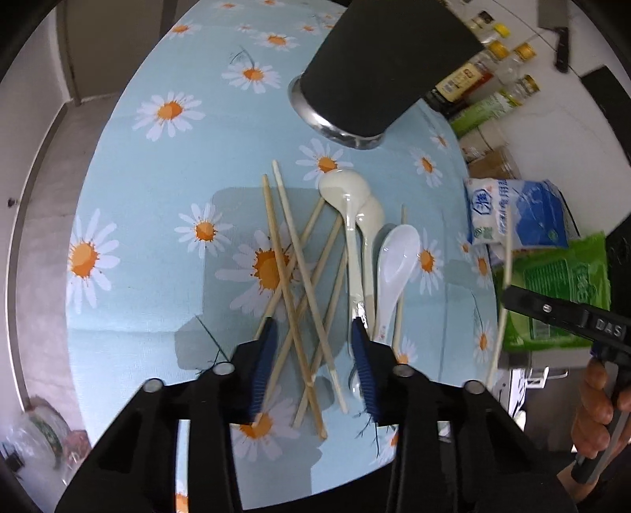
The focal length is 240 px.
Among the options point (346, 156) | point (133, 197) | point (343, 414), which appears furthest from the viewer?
point (346, 156)

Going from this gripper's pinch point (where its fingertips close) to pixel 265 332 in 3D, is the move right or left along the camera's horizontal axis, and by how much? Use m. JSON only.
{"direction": "left", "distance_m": 0.023}

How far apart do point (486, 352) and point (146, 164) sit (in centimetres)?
42.6

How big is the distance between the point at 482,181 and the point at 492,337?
0.742 ft

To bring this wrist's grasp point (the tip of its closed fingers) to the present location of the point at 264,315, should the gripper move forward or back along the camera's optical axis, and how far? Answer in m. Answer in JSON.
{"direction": "forward", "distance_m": 0.021}

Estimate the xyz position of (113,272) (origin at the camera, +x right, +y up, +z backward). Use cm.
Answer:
(-12.7, -0.5, -11.3)

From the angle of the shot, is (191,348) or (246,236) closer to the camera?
(191,348)

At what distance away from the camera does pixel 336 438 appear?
0.15 m

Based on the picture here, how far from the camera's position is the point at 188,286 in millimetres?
134

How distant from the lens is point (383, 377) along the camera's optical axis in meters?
0.08

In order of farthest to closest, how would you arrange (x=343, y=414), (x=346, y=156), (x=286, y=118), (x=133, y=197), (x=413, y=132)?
(x=413, y=132)
(x=346, y=156)
(x=286, y=118)
(x=343, y=414)
(x=133, y=197)

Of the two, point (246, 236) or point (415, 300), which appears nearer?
point (246, 236)

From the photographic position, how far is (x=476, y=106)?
289 millimetres

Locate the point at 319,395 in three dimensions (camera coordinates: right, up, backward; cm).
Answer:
(0.2, -9.3, -15.5)

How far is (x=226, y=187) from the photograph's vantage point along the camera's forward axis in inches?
6.19

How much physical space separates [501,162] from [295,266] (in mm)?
346

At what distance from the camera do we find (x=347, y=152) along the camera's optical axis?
0.705 ft

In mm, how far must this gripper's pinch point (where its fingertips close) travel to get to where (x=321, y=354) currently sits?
42

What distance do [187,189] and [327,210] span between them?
0.11 meters

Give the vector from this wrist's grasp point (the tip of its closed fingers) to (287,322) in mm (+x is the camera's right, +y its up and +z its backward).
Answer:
(-19, -4, -27)

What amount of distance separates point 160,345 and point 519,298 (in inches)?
9.70

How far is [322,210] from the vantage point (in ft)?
0.61

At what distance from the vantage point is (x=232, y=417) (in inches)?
2.55

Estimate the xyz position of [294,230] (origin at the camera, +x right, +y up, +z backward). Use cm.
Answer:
(-1.6, 2.4, -17.0)

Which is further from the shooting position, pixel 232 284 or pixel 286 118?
pixel 286 118

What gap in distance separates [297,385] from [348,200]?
5.45 inches

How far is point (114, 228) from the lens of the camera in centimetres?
11.7
